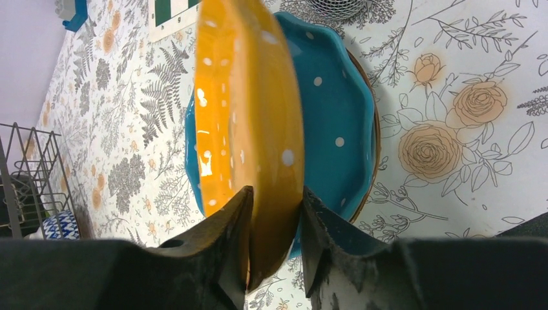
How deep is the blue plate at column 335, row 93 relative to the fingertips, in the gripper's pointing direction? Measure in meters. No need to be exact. 0.08
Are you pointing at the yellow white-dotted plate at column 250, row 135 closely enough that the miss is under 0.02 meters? No
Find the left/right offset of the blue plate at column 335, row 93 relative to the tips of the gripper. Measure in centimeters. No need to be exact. right 4
